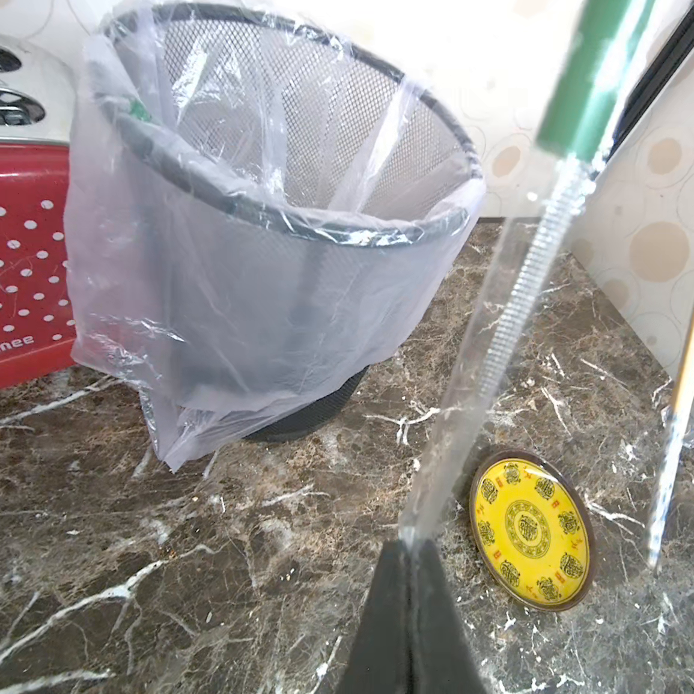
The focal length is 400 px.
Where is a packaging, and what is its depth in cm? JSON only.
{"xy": [286, 206], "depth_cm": 18.2}
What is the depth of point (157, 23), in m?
0.253
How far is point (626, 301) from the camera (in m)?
0.819
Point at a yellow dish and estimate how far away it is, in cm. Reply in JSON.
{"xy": [526, 509], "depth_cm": 44.9}
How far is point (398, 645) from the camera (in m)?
0.065
